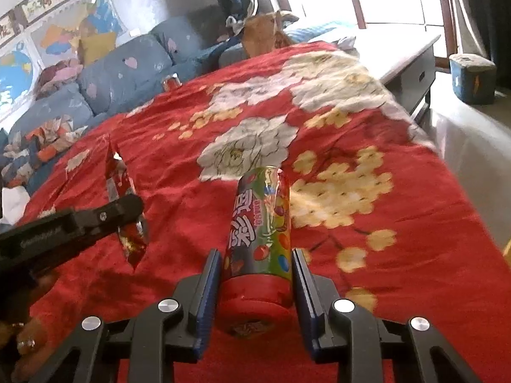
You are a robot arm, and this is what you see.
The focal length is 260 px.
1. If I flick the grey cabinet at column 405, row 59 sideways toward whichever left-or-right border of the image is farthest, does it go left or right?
left
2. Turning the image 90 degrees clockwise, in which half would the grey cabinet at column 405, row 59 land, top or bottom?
bottom
